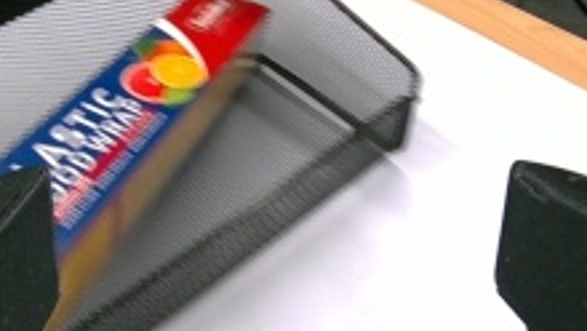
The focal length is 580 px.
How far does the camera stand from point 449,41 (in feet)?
1.514

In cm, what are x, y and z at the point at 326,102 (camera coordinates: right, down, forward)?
(2.2, -4.3, 40.2)

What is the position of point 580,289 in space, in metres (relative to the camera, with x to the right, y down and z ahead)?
(0.037, 0.016, 0.080)

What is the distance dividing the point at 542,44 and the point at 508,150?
14.6cm

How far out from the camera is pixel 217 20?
36.1cm

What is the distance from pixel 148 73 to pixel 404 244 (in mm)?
173

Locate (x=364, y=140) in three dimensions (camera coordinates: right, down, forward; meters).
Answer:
(0.039, -0.014, 0.333)

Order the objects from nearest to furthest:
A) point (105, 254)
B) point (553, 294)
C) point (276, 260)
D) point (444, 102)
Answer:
point (553, 294)
point (105, 254)
point (276, 260)
point (444, 102)

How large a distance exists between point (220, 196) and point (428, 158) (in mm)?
136

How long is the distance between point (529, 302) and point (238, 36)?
0.291 metres

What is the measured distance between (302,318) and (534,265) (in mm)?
233

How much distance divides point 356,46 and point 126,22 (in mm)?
151

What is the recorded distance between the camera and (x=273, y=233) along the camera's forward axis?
0.330 metres

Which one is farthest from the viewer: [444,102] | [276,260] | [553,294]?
[444,102]

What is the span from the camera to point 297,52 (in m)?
0.395

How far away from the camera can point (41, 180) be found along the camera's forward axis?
0.083 meters

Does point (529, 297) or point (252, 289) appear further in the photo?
point (252, 289)

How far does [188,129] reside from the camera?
310 millimetres

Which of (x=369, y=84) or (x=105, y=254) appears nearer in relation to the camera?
(x=105, y=254)

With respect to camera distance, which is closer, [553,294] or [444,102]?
[553,294]

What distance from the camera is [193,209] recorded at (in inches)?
13.91

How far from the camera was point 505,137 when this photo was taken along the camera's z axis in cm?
39.7

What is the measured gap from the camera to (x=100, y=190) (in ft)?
0.771
